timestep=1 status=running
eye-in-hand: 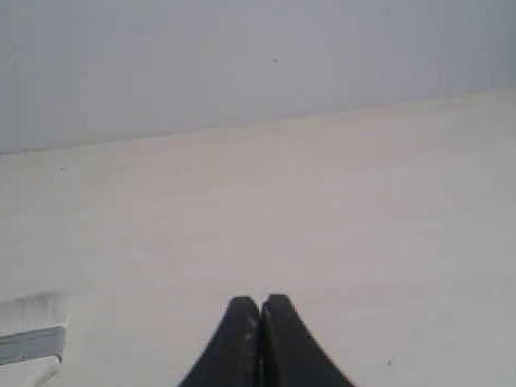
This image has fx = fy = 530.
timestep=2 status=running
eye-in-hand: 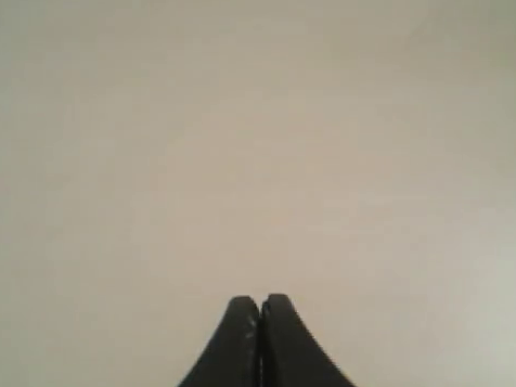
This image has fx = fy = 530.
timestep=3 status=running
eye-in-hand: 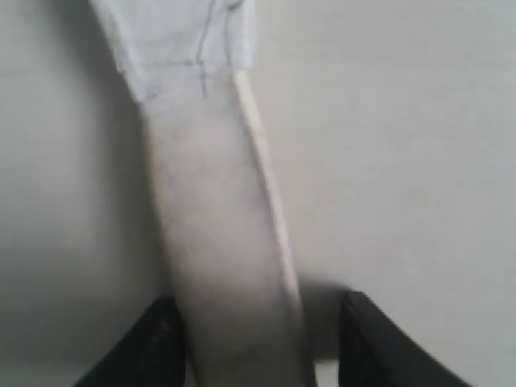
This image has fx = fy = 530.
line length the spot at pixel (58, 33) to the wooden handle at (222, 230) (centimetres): 4.9
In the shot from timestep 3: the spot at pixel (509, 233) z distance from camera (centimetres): 11.9
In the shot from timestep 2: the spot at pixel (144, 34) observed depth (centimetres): 46.7
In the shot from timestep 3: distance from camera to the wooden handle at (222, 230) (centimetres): 10.0
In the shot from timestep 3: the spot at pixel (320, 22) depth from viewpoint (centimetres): 10.4
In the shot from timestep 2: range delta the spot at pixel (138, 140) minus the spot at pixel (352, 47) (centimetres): -6.5
